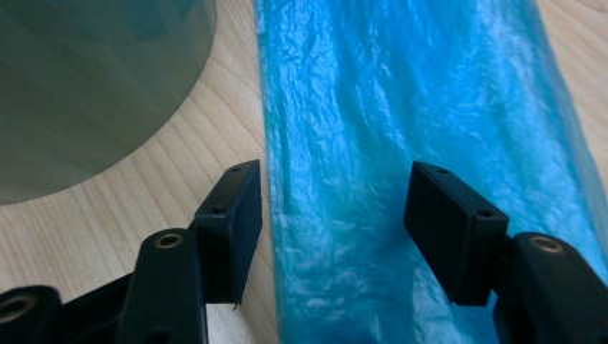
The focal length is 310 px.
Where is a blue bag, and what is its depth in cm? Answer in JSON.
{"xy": [402, 129], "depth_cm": 12.5}
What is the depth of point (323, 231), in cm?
11.2
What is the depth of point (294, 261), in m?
0.109
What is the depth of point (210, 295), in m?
0.070
